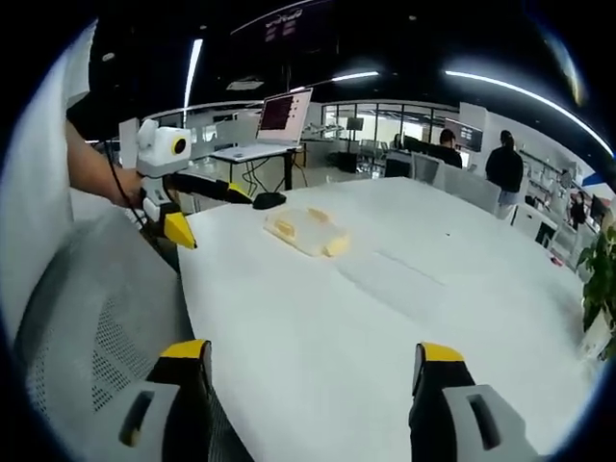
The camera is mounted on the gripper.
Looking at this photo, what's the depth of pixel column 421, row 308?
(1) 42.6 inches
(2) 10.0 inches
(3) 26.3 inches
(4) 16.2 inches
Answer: (2)
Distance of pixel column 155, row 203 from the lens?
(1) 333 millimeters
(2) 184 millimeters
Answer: (2)
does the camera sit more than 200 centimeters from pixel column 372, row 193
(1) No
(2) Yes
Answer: (1)
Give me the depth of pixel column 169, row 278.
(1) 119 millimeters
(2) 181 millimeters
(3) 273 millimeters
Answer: (3)
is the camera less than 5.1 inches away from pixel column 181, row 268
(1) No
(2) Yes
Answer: (1)
